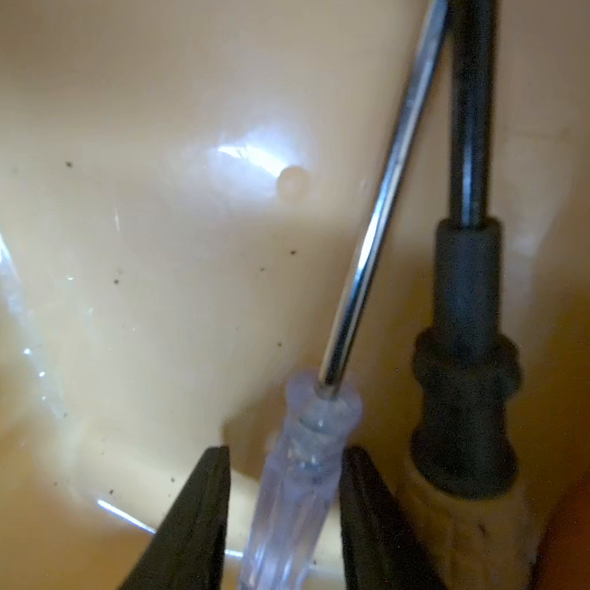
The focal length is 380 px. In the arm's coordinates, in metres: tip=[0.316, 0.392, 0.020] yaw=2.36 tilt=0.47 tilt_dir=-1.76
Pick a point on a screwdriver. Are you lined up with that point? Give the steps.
Screwdriver: pixel (309, 401)
Going straight down, the gripper lands at: (273, 468)
Error right in the image ≈ 0.008 m
Error up in the image ≈ 0.018 m
Image right, in the arm's axes = (cos(yaw), sin(yaw)) = (cos(2.36), sin(2.36)) = (-0.710, 0.704)
Image up, in the arm's axes = (-sin(yaw), cos(yaw)) = (-0.704, -0.710)
Move = error right * image right + error up * image up = 0.008 * (-0.710, 0.704) + 0.018 * (-0.704, -0.710) = (-0.018, -0.007) m
Goal = tip + move = (0.316, 0.392) + (-0.018, -0.007) = (0.298, 0.385) m
Distance to move = sqrt((-0.018)^2 + (-0.007)^2) = 0.019 m
Lined up (within 0.02 m)? 0.019 < 0.02, so yes
